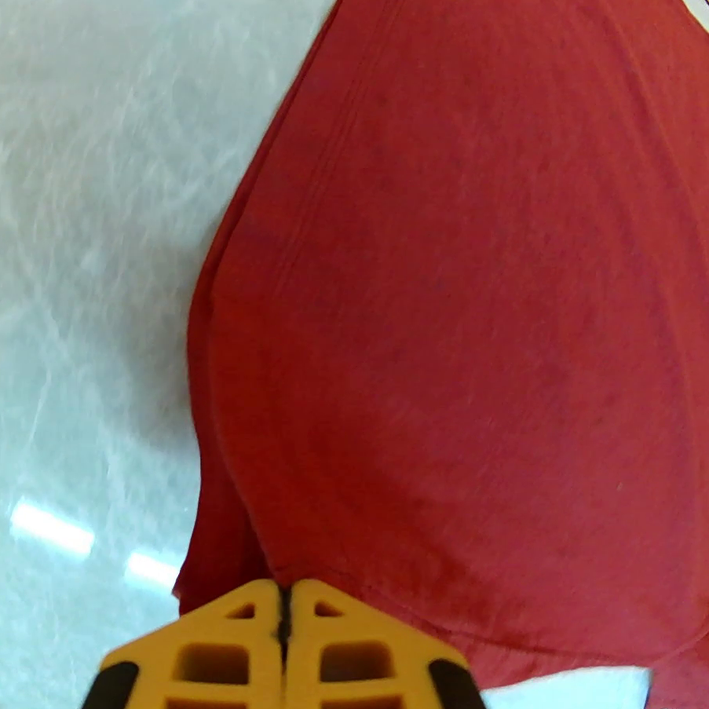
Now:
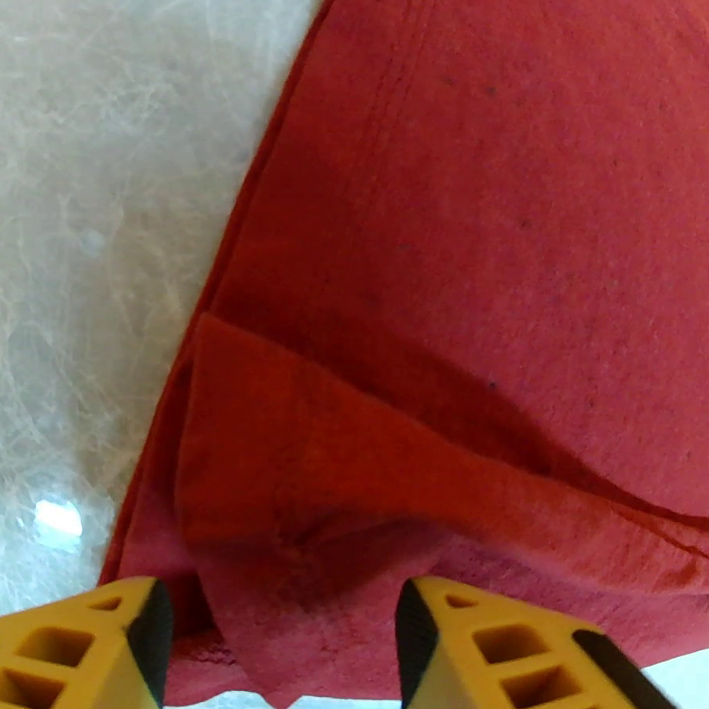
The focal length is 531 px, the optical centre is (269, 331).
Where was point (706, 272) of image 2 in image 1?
[607, 146]
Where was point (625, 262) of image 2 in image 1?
[535, 116]
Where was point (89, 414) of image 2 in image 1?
[214, 122]
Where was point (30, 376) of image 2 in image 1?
[182, 98]
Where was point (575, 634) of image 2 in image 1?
on the gripper
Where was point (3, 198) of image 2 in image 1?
[181, 15]
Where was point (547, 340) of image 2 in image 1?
[483, 142]
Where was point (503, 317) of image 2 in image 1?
[453, 120]
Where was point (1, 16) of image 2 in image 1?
out of view
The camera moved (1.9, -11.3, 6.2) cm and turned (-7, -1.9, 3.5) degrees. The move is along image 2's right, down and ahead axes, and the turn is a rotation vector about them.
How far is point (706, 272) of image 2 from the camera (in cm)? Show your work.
Same point in image 1: (607, 146)
Lens distortion: too large to triangulate
Depth ≈ 13.8 cm
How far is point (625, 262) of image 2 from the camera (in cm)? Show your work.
Same point in image 1: (535, 116)
Lens distortion: too large to triangulate
Depth ≈ 12.8 cm
